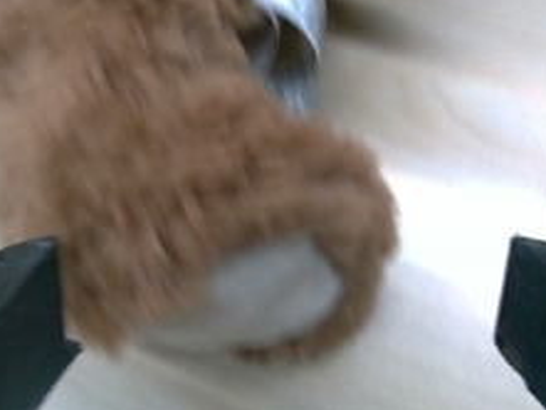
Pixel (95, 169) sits 95 millimetres from the camera.
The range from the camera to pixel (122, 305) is 87 millimetres.
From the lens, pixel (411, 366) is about 146 millimetres away.
